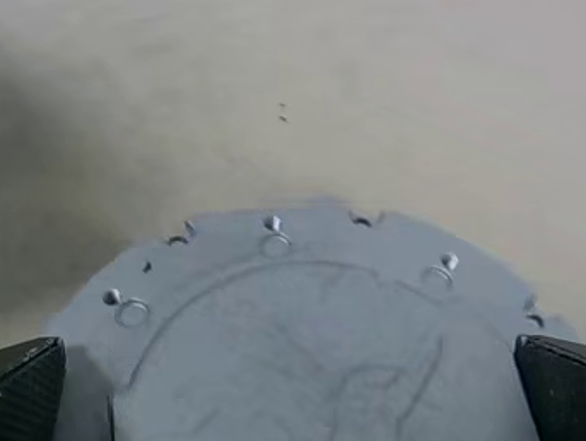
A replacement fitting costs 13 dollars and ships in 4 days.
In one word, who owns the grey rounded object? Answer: Unknown
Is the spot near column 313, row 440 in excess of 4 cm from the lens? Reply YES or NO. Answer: YES
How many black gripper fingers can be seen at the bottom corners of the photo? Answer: Two
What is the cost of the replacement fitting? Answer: 13 dollars
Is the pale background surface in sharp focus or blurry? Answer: Blurry
